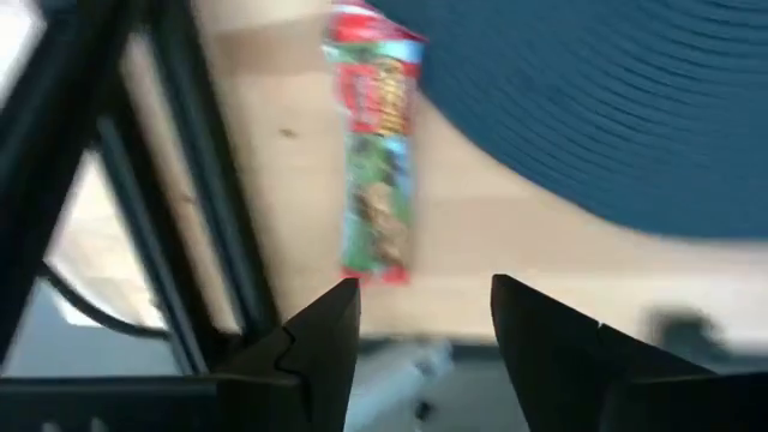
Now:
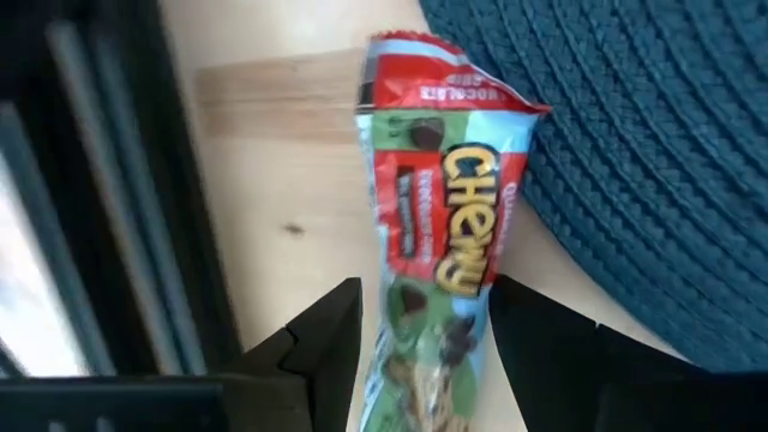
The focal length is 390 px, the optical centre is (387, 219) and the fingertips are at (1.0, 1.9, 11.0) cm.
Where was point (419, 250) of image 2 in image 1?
[367, 116]
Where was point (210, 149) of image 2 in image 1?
[225, 87]
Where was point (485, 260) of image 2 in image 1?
[402, 119]
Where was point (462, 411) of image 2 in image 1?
[402, 217]
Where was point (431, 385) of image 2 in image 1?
[378, 197]
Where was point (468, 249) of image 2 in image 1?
[393, 113]
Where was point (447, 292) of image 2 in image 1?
[383, 137]
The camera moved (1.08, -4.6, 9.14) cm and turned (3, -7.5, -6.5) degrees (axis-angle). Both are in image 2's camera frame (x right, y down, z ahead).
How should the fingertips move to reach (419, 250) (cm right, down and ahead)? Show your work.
Match in image 1: (367, 116)
Lens distortion: small
With the camera's turn undone = (367, 116) rotated by (-3, 7.5, 6.5) degrees = (429, 139)
Disparity in y = 139 − 250 = -111 px
Pixels from centre = 139 − 219 = -80 px
Depth = (focal length × move down − pixels from centre × move ahead) ÷ disparity = (390 × (-4.6) − (-80) × 9.14) ÷ (-111) = (-1794 − (-731.2)) ÷ (-111) = -1062.8 ÷ (-111) = 9.6 cm
Right of the camera = (x − centre x) × depth ÷ focal length = (419 − 387) × 9.6 ÷ 390 = 0.8 cm
Down from the camera = (y − centre y) × depth ÷ focal length = (250 − 219) × 9.6 ÷ 390 = 0.8 cm
From the fingertips = (right, down, depth) − fingertips = (0.8, 0.8, 9.6) − (1.0, 1.9, 11.0) = (-0.2, -1.1, -1.4) cm
Between the fingers? maybe
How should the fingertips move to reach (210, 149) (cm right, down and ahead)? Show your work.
Match in image 1: (225, 87)
Lens distortion: small
With the camera's turn undone = (225, 87) rotated by (-3, 7.5, 6.5) degrees = (298, 101)
Disparity in x = 298 − 210 = 88 px
Pixels from centre = 298 − 387 = -89 px
Depth = (focal length × move right − pixels from centre × move ahead) ÷ disparity = (390 × 1.08 − (-89) × 9.14) ÷ 88 = (421.2 − (-813.46)) ÷ 88 = 1234.66 ÷ 88 = 14.0 cm
Right of the camera = (x − centre x) × depth ÷ focal length = (210 − 387) × 14.0 ÷ 390 = -6.4 cm
Down from the camera = (y − centre y) × depth ÷ focal length = (149 − 219) × 14.0 ÷ 390 = -2.5 cm
From the fingertips = (right, down, depth) − fingertips = (-6.4, -2.5, 14.0) − (1.0, 1.9, 11.0) = (-7.4, -4.4, 3.0) cm
Between the fingers? no
